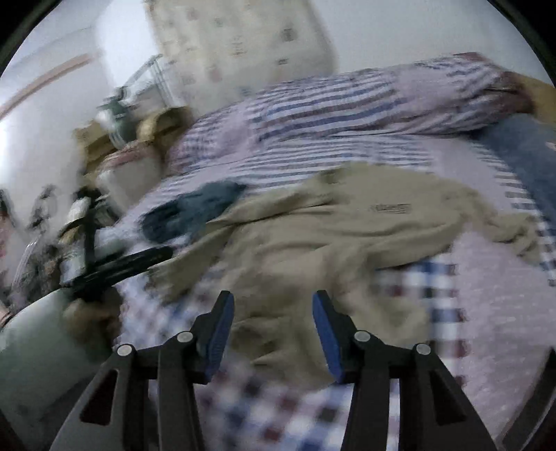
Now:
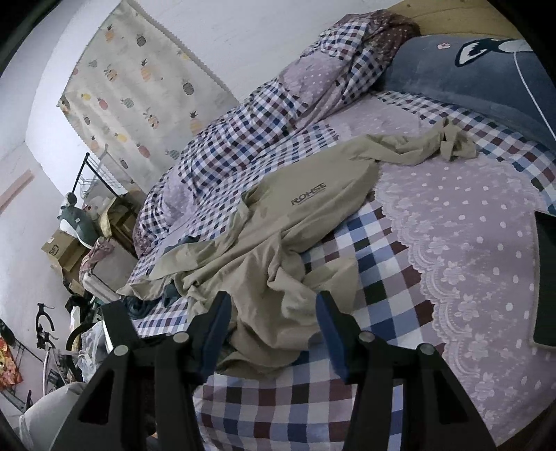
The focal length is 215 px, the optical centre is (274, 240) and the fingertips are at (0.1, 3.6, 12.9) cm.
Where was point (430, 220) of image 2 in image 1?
[489, 305]
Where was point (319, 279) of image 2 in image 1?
[387, 311]
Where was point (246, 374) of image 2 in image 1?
[274, 378]
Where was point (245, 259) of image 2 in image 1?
[313, 244]
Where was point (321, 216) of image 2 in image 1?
[406, 244]
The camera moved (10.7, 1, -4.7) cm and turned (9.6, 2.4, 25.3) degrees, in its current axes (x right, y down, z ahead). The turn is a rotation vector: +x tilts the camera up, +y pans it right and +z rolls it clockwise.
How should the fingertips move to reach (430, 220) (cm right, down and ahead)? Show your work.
Match in image 1: (489, 305)
Lens distortion: too large to triangulate
Depth by eye ≈ 22.5 cm
Right of the camera ≈ 20.3 cm
Down from the camera ≈ -2.7 cm
From the fingertips = (right, down, depth) − fingertips = (20.3, -2.7, 22.5) − (0.1, 3.6, 12.9) = (20.2, -6.3, 9.6) cm
Would closing now pinch that exact spot? no
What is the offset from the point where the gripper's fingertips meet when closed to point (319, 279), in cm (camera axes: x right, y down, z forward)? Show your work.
Match in image 1: (387, 311)
Lens distortion: too large to triangulate
Depth by eye ≈ 27.6 cm
Right of the camera ≈ 5.9 cm
Down from the camera ≈ 5.1 cm
From the fingertips = (right, down, depth) − fingertips = (5.9, 5.1, 27.6) − (0.1, 3.6, 12.9) = (5.8, 1.5, 14.7) cm
Would closing now pinch that exact spot? no
